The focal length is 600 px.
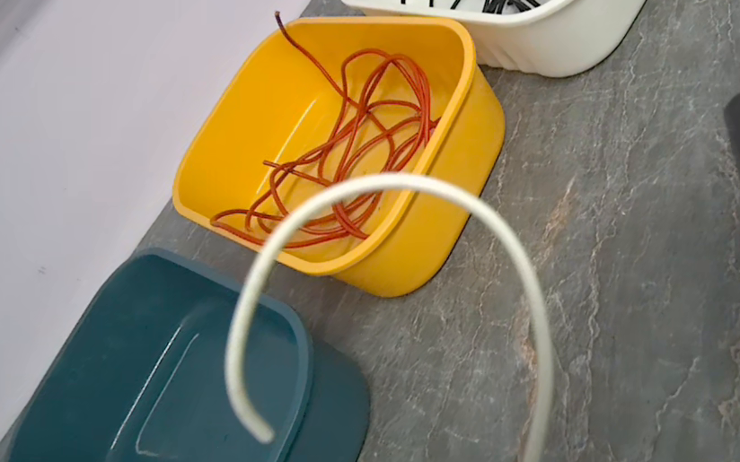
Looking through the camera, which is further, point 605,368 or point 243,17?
point 243,17

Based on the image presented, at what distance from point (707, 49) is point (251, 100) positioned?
13.59 inches

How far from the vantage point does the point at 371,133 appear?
469 mm

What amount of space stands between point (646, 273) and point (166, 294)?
348 mm

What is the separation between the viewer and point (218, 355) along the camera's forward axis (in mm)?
467

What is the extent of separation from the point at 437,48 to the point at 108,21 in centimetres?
35.9

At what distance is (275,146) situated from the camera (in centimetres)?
52.8

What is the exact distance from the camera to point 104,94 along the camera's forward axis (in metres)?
0.62

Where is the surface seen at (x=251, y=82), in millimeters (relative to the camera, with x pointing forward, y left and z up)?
(509, 87, 111)

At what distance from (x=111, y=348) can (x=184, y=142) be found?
246mm

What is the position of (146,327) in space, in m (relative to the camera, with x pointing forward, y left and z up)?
(0.494, 0.154, -0.065)

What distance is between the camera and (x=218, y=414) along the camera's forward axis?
1.434 feet

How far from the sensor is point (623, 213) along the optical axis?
0.30 meters

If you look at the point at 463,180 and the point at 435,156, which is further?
the point at 463,180

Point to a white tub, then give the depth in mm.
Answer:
(573,29), 322 mm

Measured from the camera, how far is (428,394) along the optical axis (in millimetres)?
333

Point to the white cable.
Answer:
[545,359]

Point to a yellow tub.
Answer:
[452,229]

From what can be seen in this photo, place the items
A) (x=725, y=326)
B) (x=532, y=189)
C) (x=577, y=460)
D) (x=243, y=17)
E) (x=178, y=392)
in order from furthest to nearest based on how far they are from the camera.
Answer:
(x=243, y=17) → (x=178, y=392) → (x=532, y=189) → (x=577, y=460) → (x=725, y=326)

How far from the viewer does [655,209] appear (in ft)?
0.94
